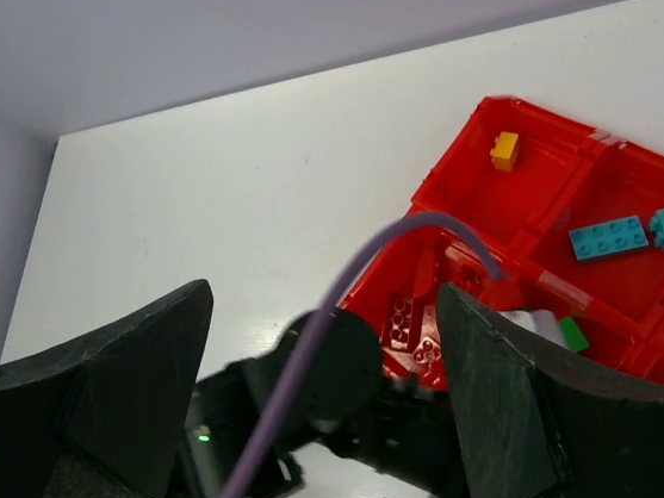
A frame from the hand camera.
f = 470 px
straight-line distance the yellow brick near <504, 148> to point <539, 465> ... 0.482 m
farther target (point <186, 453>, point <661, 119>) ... point <661, 119>
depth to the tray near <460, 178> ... 0.513 m
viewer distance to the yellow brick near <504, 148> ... 0.505 m
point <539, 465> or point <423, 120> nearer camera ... point <539, 465>
